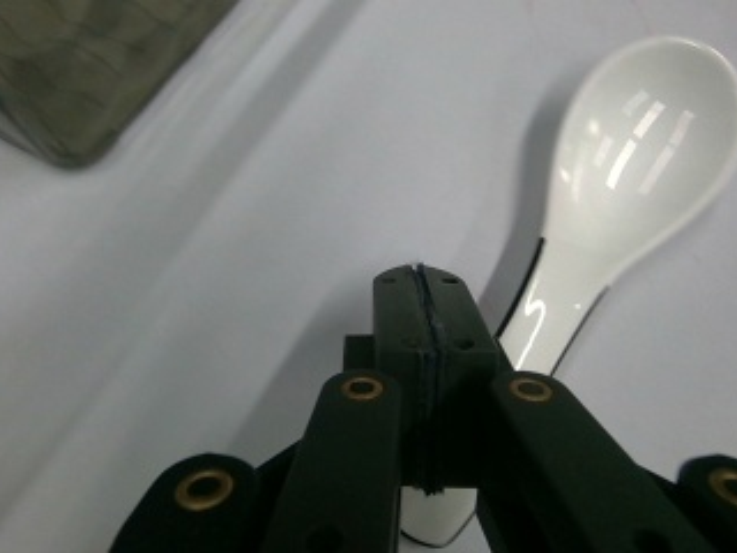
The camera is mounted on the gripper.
**Quick one: depth of the point at (542,35) (cm)? Number only.**
15.2

**Which is farther out, the point at (268,388) or the point at (367,109)?**
point at (367,109)

**Tell me how far into the scene the point at (116,284) sits, measured from the camera. [cm] Number only.**
11.6

**I need to know: is the point at (21,399) over 4.9 cm from the camera? (yes/no)**
yes

